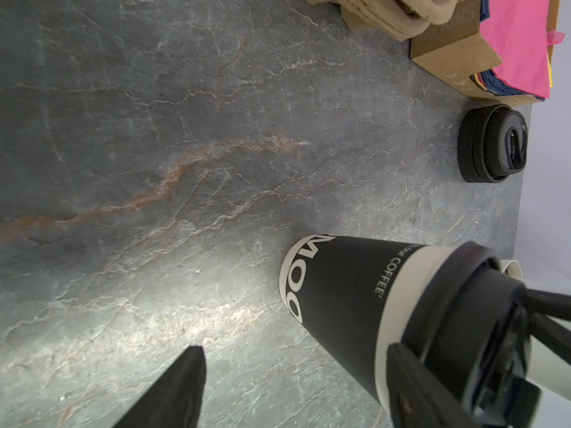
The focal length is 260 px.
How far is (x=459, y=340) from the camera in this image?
91mm

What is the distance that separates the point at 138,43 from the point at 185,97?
0.03 m

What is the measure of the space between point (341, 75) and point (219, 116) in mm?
108

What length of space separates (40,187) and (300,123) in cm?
14.8

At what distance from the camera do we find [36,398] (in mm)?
124

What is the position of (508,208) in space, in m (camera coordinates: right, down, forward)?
(0.386, -0.008, 0.443)

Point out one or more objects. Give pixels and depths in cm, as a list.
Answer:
- cup (349, 298): 13.0 cm

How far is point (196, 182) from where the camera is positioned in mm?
153

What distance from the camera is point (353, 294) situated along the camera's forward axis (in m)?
0.13

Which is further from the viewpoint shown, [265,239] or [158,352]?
[265,239]

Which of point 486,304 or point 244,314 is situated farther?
point 244,314

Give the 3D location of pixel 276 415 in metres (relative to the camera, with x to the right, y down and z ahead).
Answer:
(-0.007, 0.147, 0.204)

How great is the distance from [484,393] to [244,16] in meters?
0.21

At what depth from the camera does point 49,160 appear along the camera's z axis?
0.12 m

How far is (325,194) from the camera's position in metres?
0.21

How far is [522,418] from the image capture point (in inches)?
4.47

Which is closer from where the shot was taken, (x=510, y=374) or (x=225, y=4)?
(x=510, y=374)

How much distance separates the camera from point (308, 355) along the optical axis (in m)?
0.22
